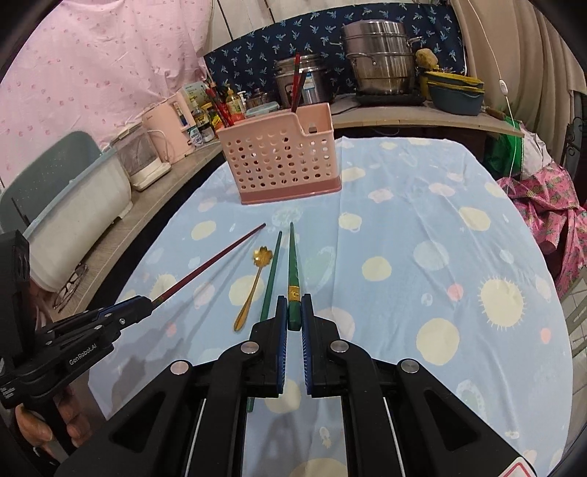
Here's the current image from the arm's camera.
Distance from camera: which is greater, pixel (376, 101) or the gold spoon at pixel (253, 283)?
pixel (376, 101)
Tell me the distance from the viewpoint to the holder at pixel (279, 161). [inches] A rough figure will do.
about 14 in
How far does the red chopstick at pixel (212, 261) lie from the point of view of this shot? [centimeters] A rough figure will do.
about 31 cm
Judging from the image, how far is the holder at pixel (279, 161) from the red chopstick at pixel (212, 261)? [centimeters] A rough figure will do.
about 19 cm
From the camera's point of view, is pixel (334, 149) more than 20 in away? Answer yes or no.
no
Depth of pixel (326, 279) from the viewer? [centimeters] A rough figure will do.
about 25 cm
